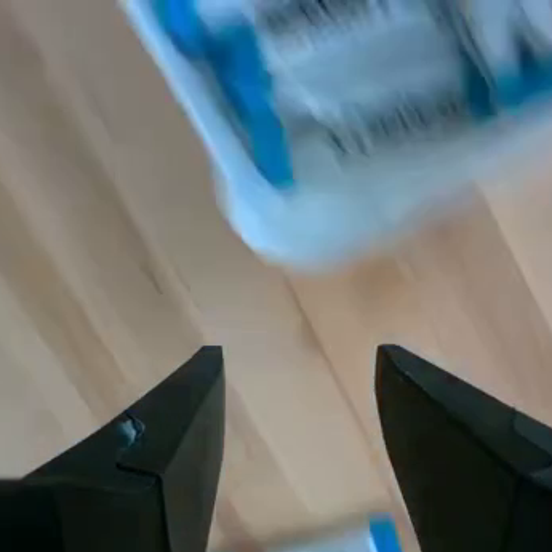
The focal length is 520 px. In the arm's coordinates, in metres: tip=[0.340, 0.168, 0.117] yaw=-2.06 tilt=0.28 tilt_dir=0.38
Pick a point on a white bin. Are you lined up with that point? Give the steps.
White bin: at (311, 224)
Where the gripper would land: (348, 277)
Offset right in the image ≈ -0.009 m
Offset up in the image ≈ 0.027 m
Image right, in the arm's axes = (cos(yaw), sin(yaw)) = (cos(-2.06), sin(-2.06)) = (-0.470, -0.883)
Image up, in the arm's axes = (-sin(yaw), cos(yaw)) = (0.883, -0.470)
Move = offset right × image right + offset up × image up = -0.009 × (-0.470, -0.883) + 0.027 × (0.883, -0.470) = (0.028, -0.005) m
New position = tip + move = (0.340, 0.168) + (0.028, -0.005) = (0.368, 0.163) m
Distance to move = √(0.028² + (-0.005)²) = 0.028 m
Lined up (within 0.02 m)? 0.028 ≥ 0.02, so no
